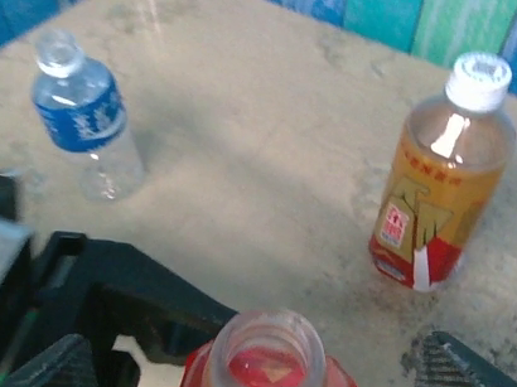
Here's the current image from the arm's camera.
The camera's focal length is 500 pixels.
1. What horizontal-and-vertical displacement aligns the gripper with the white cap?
11.7 centimetres right, 0.6 centimetres up
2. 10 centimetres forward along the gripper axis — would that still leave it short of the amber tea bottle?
yes
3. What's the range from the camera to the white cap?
25.6 centimetres
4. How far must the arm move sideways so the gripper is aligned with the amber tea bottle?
10.9 centimetres right
